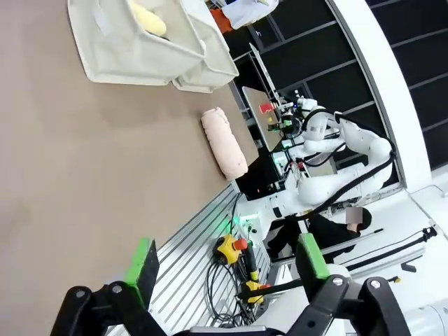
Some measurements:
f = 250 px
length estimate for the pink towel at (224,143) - 210 millimetres
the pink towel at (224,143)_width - 78 millimetres
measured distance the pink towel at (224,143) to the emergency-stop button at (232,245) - 347 millimetres
